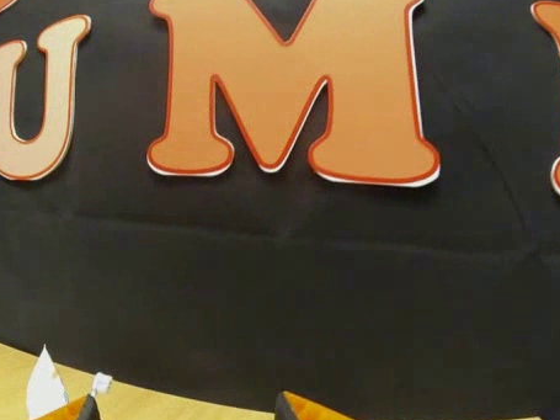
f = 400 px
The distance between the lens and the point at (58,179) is 537 millimetres.
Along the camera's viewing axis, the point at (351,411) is 479 millimetres out.
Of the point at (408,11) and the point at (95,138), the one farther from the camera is the point at (95,138).
